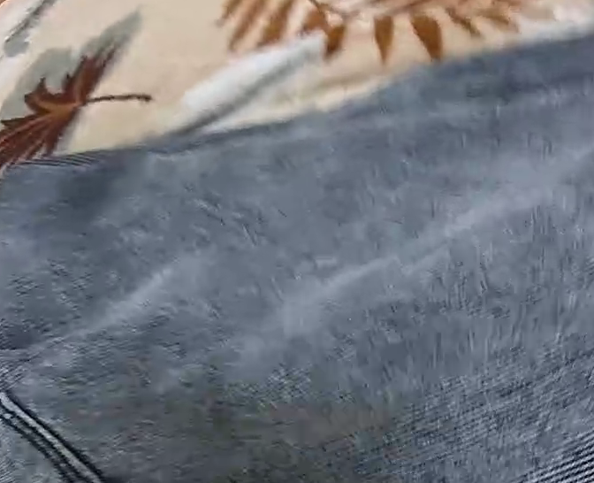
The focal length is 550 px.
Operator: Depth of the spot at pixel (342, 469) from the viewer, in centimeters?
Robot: Approx. 11.2 centimeters
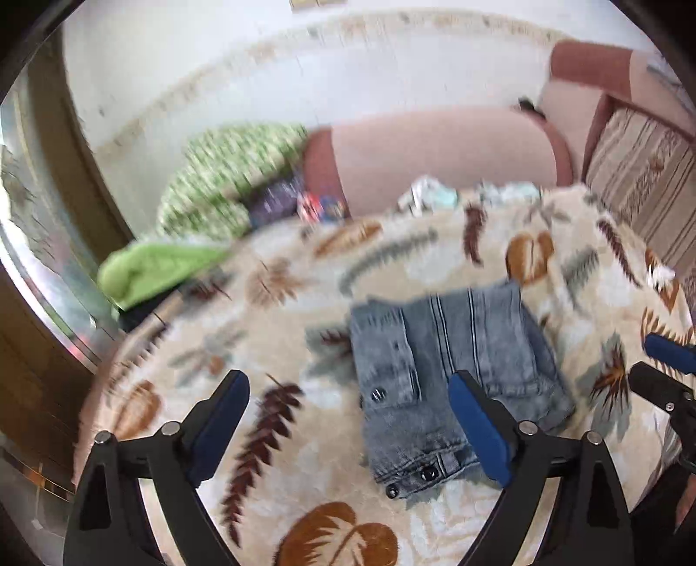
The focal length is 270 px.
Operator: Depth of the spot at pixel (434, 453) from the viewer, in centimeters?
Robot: Approx. 18.1 centimeters
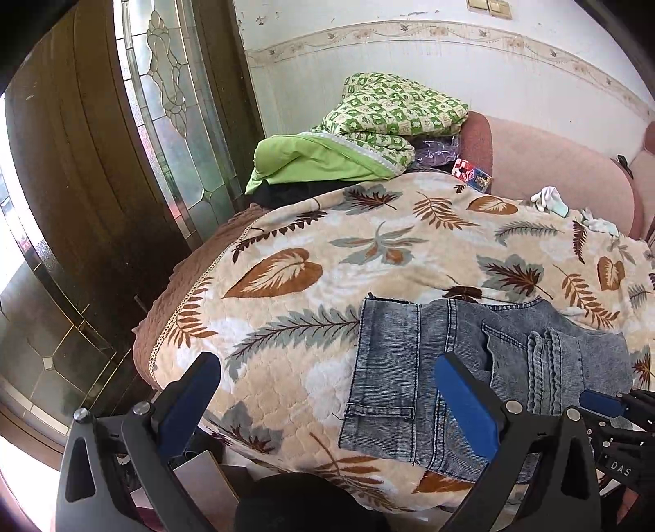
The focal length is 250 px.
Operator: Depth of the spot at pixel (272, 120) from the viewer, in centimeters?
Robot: Approx. 101.1 centimeters
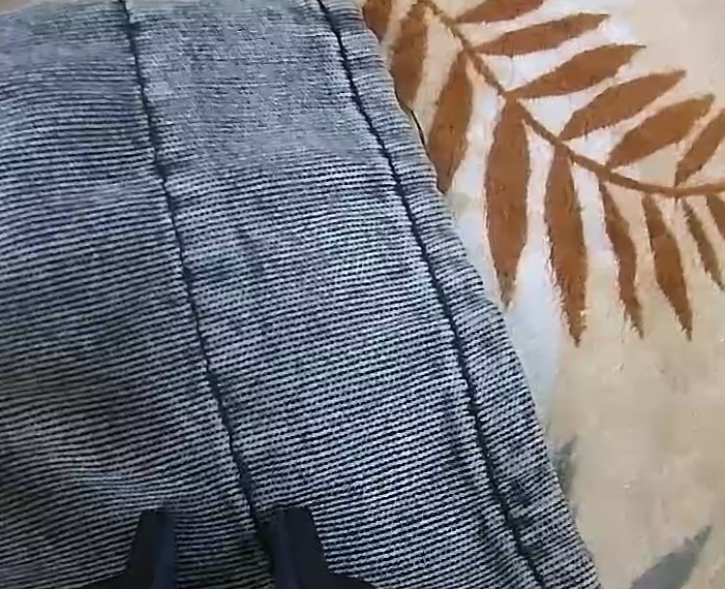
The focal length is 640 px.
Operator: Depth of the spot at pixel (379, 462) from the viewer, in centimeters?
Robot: Approx. 11.9 centimeters
